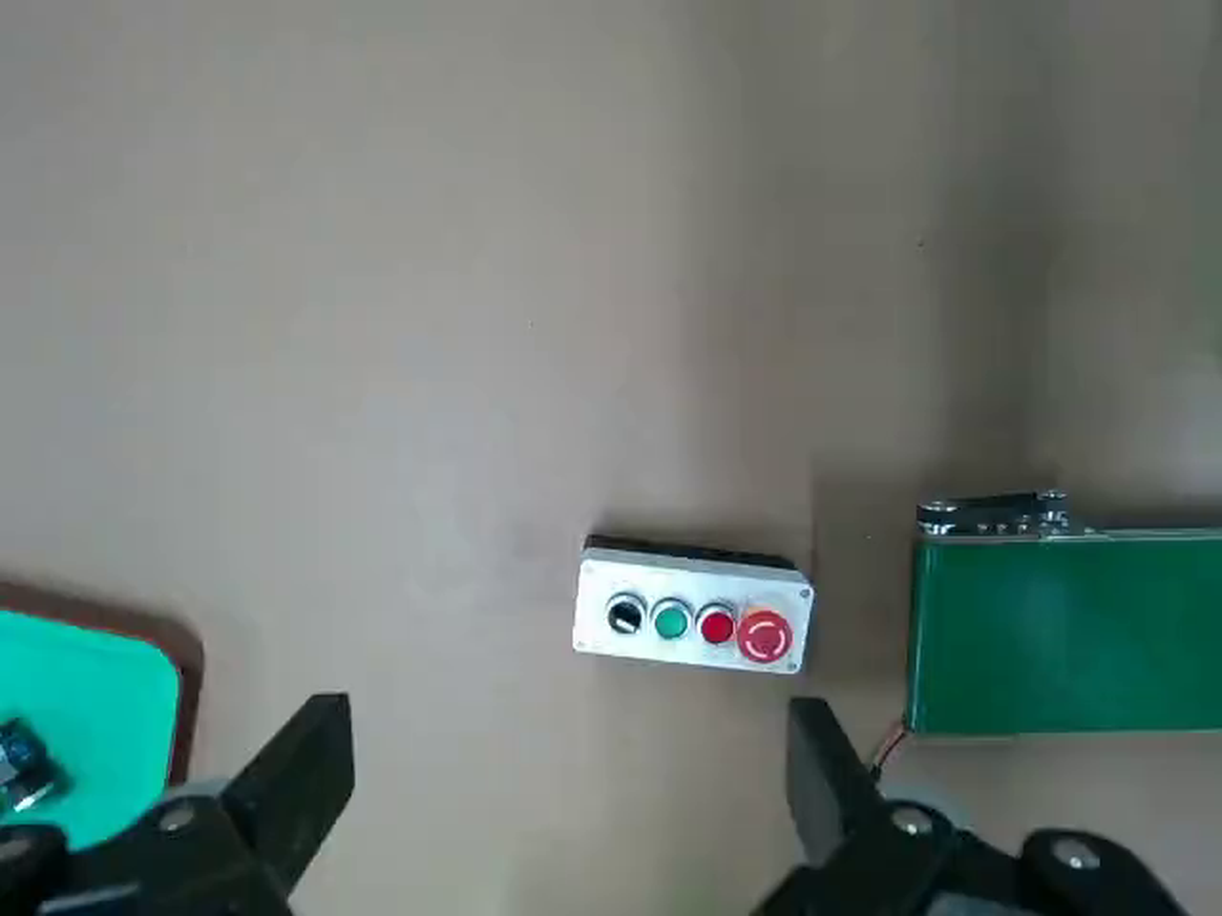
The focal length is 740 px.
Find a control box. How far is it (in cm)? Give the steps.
Pixel: (692, 611)
Opposite edges: (575, 592), (810, 620)
Span in the image = √((810 - 575)² + (620 - 592)²) = 237 px
Real span ≈ 17.2 cm
Distance = focal length × real span / span in the image = 740 × 17.2 / 237 = 53.7 cm
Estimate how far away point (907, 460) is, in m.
0.587
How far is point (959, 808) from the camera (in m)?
0.645
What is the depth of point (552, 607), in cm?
60.8
